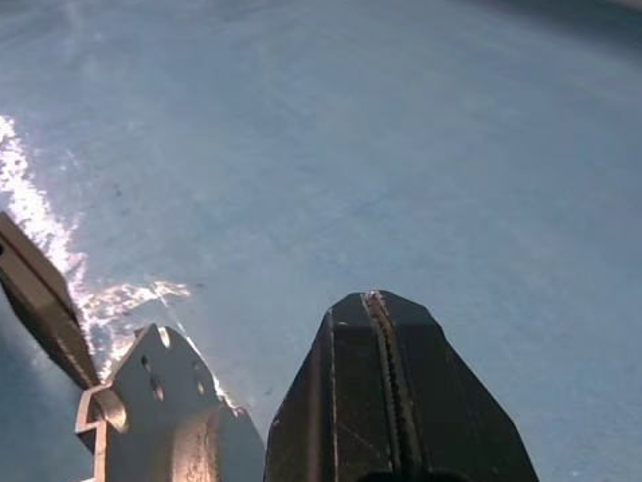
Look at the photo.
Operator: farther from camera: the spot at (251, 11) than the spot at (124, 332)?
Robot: yep
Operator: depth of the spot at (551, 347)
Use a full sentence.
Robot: The distance from the camera to the spot at (551, 347) is 23.1 cm.
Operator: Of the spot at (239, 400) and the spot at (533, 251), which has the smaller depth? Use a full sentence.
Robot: Looking at the spot at (239, 400) and the spot at (533, 251), what sits nearer the lens is the spot at (239, 400).
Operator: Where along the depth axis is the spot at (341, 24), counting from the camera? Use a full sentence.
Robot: The camera sees the spot at (341, 24) at a depth of 47.8 cm.
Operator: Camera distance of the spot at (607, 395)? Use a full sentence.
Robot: By my estimate, the spot at (607, 395) is 21.6 cm from the camera.
